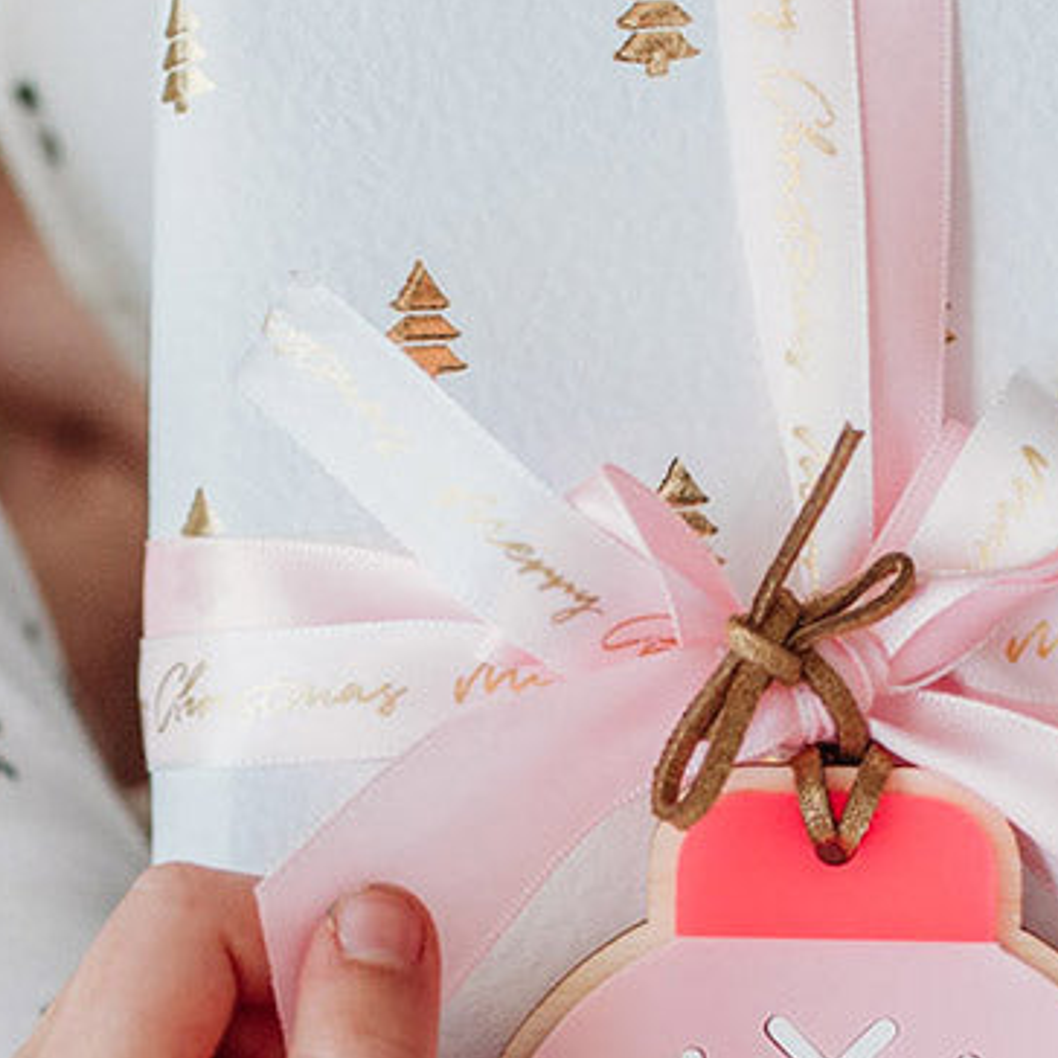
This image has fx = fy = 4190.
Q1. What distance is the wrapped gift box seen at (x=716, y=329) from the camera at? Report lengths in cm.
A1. 45.9 centimeters.

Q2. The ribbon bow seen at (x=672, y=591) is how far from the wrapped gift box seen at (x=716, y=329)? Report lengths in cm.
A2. 3.3 centimeters.

